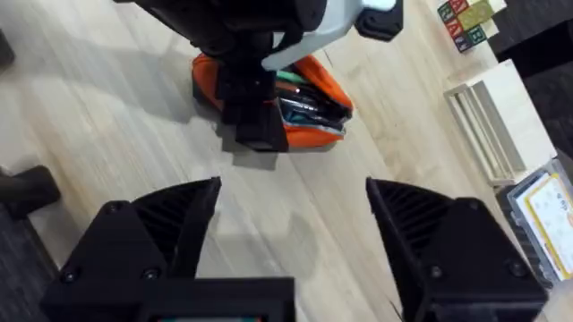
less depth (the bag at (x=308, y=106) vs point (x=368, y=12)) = Point (x=368, y=12)
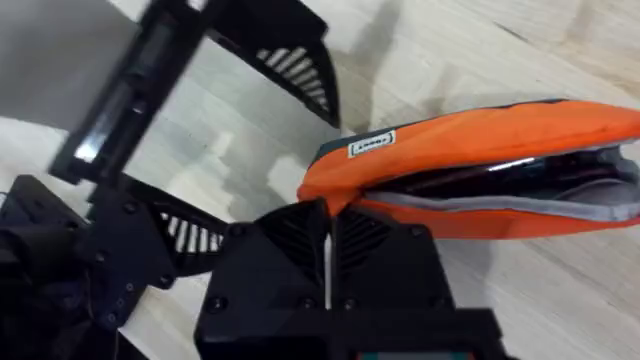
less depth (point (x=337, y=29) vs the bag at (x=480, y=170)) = The bag at (x=480, y=170)
